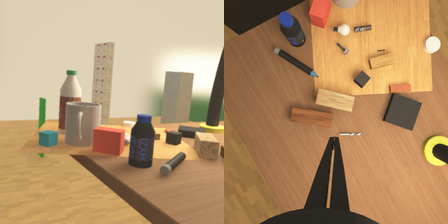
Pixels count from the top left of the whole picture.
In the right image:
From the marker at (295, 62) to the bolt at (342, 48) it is fourteen centimetres.
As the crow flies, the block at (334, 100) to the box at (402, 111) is twenty centimetres.
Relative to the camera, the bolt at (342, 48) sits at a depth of forty-five centimetres.
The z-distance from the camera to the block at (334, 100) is forty-two centimetres.
